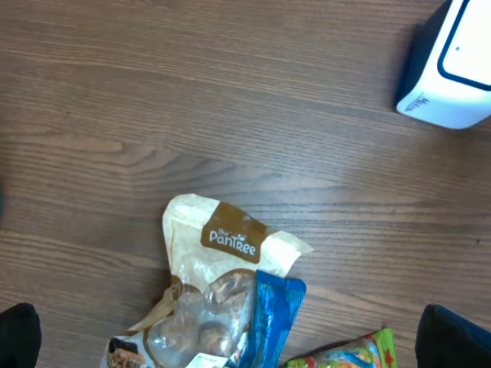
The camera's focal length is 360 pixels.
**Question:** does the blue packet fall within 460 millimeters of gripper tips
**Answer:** Yes

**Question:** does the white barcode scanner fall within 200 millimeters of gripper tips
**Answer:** No

